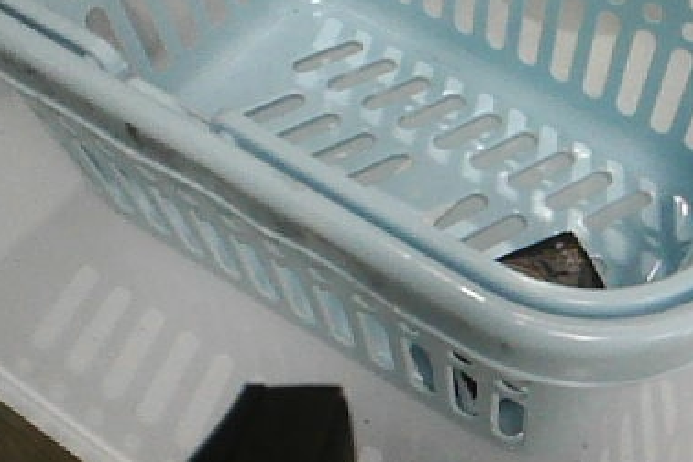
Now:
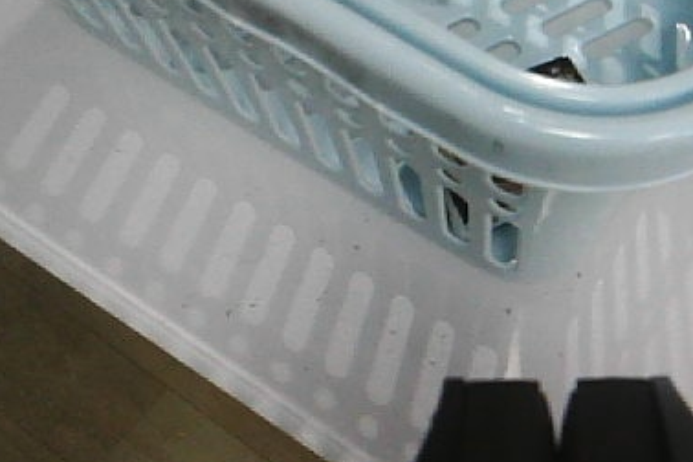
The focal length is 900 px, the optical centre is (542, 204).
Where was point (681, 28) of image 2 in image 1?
[678, 200]
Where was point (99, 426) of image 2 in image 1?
out of view
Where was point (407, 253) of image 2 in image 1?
[417, 426]
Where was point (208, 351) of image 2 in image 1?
out of view
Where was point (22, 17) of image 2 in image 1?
[58, 201]
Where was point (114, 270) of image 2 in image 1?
[131, 448]
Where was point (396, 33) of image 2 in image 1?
[414, 244]
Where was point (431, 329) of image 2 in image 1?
out of view
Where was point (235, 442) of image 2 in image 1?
out of view
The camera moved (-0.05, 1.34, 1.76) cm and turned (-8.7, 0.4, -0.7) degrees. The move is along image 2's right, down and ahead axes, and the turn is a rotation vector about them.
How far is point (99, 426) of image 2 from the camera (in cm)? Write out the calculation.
Match in image 1: out of view, so can't triangulate
Depth by eye: about 112.6 cm
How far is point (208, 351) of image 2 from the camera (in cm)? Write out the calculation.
Match in image 1: out of view, so can't triangulate
Depth by eye: about 34.6 cm
